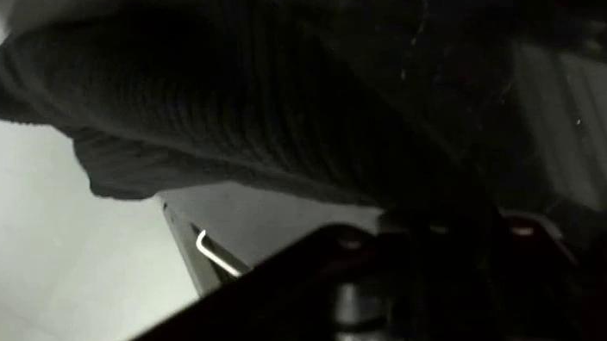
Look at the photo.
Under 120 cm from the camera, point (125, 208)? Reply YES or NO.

NO

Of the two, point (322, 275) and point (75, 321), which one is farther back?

point (75, 321)

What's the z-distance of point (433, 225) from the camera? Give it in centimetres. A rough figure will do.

13 cm

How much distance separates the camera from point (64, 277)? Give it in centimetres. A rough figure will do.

169 cm

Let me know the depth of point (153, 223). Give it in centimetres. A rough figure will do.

173 cm

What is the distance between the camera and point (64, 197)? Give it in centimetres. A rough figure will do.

161 cm

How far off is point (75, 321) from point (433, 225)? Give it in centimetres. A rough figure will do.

178 cm

